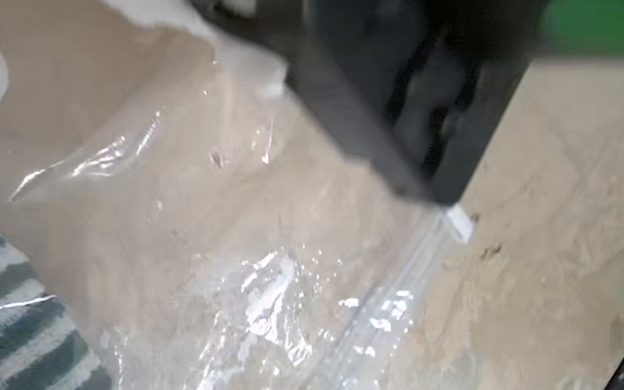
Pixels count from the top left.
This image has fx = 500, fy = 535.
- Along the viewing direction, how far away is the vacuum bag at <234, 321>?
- 23.8 cm.
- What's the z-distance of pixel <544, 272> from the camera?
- 34.4 cm.
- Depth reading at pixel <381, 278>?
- 28.4 cm.
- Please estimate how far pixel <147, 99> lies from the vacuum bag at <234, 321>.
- 11.2 cm.
